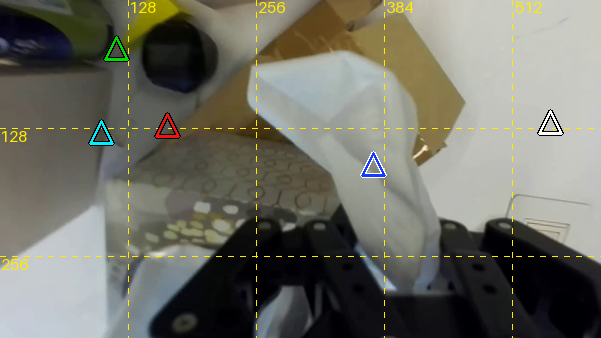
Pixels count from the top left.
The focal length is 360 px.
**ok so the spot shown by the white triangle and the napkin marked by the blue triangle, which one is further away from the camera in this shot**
Of the spot shown by the white triangle and the napkin marked by the blue triangle, the one with the larger depth is the spot shown by the white triangle.

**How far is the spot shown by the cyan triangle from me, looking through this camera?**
The spot shown by the cyan triangle appears at a camera distance of 12.9 in.

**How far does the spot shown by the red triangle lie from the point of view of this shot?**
The spot shown by the red triangle has a depth from the camera of 13.3 in.

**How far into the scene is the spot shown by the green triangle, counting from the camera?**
Looking through the camera, the spot shown by the green triangle is about 12.3 in away.

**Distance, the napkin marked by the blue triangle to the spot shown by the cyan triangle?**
The 3D distance between the napkin marked by the blue triangle and the spot shown by the cyan triangle comes to 11.2 in.

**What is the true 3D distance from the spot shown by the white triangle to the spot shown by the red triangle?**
The distance separating the spot shown by the white triangle and the spot shown by the red triangle is roughly 13.6 in.

